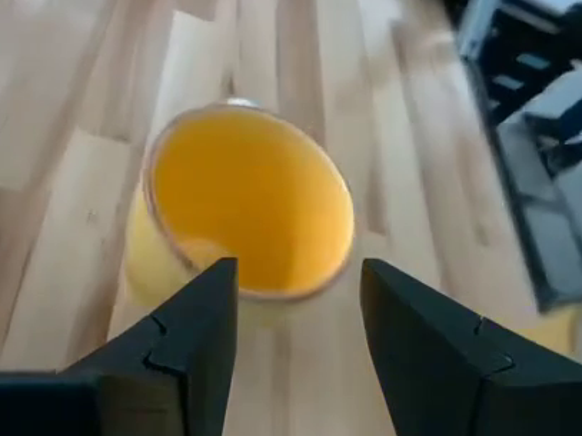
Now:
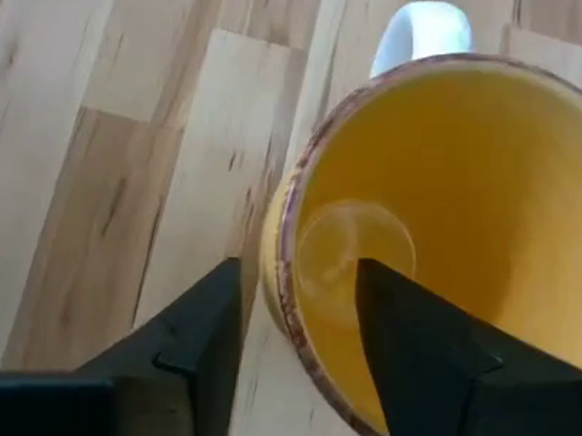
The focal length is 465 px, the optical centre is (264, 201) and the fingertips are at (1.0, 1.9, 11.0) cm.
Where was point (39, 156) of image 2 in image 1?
out of view
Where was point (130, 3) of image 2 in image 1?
[9, 107]
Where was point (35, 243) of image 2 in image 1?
out of view
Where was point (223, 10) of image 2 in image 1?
[82, 116]
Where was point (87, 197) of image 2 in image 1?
out of view
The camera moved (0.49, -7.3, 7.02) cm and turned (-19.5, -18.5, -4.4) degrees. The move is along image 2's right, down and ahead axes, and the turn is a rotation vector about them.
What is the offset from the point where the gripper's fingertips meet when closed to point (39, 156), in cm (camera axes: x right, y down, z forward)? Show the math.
Match in image 1: out of view, so can't triangulate
Estimated depth ≈ 20.3 cm
Right of the camera = (x - centre x) · depth / focal length = (39 - 264) · 20.3 / 465 = -9.8 cm
Down from the camera = (y - centre y) · depth / focal length = (156 - 201) · 20.3 / 465 = -2.0 cm
Offset = (right, down, depth) - fingertips = (-9.8, -2.0, 20.3) - (1.0, 1.9, 11.0) = (-10.8, -3.9, 9.3) cm
Between the fingers? no
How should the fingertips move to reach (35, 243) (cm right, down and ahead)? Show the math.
Match in image 1: out of view, so can't triangulate
Estimated depth ≈ 19.8 cm
Right of the camera = (x - centre x) · depth / focal length = (35 - 264) · 19.8 / 465 = -9.8 cm
Down from the camera = (y - centre y) · depth / focal length = (243 - 201) · 19.8 / 465 = 1.8 cm
Offset = (right, down, depth) - fingertips = (-9.8, 1.8, 19.8) - (1.0, 1.9, 11.0) = (-10.8, -0.1, 8.8) cm
Between the fingers? no
